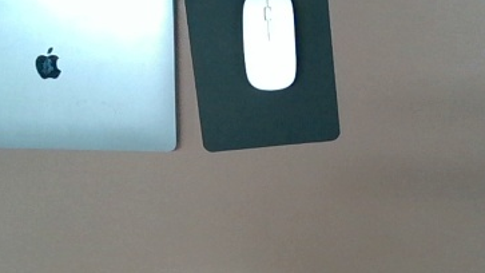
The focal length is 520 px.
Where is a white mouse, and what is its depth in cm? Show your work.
Location: (267, 10)
Endpoints: (243, 40), (294, 40)
Span in pixels = 294 - 243 = 51 px
True span ≈ 5.7 cm
Depth = focal length × true span / span in pixels = 520 × 5.7 / 51 = 58.1 cm
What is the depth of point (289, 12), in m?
0.579
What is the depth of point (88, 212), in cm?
64.2
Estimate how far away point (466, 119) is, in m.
0.607
